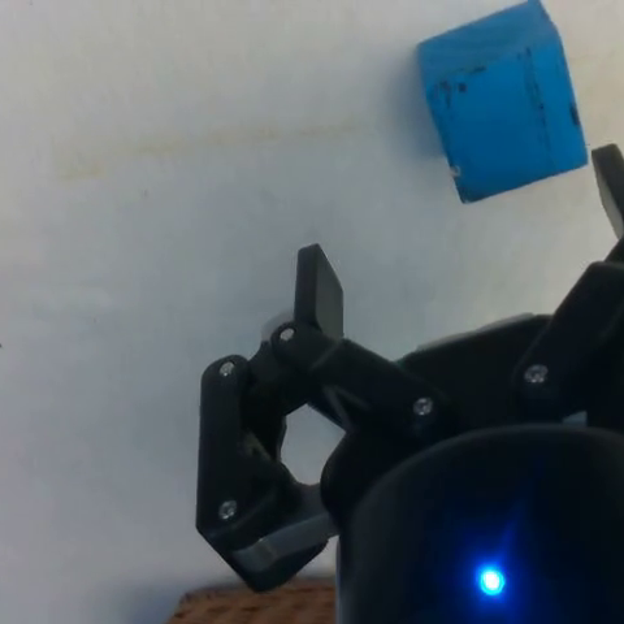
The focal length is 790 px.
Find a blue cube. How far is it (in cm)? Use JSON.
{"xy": [501, 99], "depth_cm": 27.8}
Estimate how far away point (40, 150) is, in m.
0.35
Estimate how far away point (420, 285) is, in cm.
38.3
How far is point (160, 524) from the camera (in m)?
0.48
